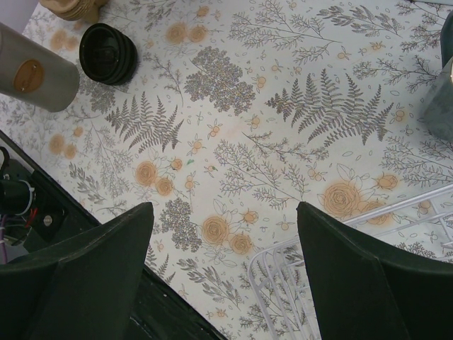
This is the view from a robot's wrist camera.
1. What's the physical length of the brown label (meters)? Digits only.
0.055
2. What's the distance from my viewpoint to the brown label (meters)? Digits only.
0.442
